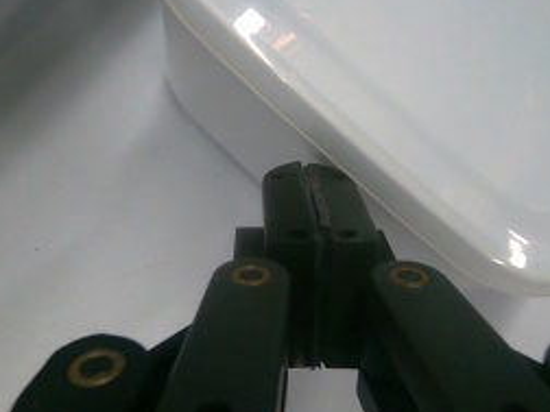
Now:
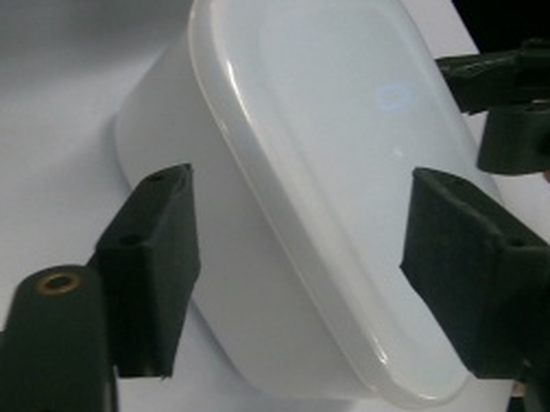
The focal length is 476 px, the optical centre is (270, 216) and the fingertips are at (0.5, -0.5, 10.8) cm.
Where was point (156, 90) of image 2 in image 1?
[187, 56]
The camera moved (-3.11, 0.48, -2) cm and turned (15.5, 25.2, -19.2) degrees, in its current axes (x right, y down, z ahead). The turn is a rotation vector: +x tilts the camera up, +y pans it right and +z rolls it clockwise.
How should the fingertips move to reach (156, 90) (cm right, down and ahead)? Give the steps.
In image 1: (187, 56)
Lens distortion: small
With the camera's turn undone = (187, 56) rotated by (-15.5, -25.2, 19.2) degrees = (0, 118)
Disparity in x = 0 − 156 = -156 px
Pixels from centre = 0 − 270 = -270 px
Depth = (focal length × move right − pixels from centre × move ahead) ÷ disparity = (476 × (-3.11) − (-270) × (-2)) ÷ (-156) = (-1480.36 − 540) ÷ (-156) = -2020.36 ÷ (-156) = 13.0 cm
Right of the camera = (x − centre x) × depth ÷ focal length = (156 − 270) × 13.0 ÷ 476 = -3.1 cm
Down from the camera = (y − centre y) × depth ÷ focal length = (90 − 216) × 13.0 ÷ 476 = -3.4 cm
Offset = (right, down, depth) − fingertips = (-3.1, -3.4, 13.0) − (0.5, -0.5, 10.8) = (-3.6, -2.9, 2.2) cm
If I closed now, would that point be between the fingertips? no
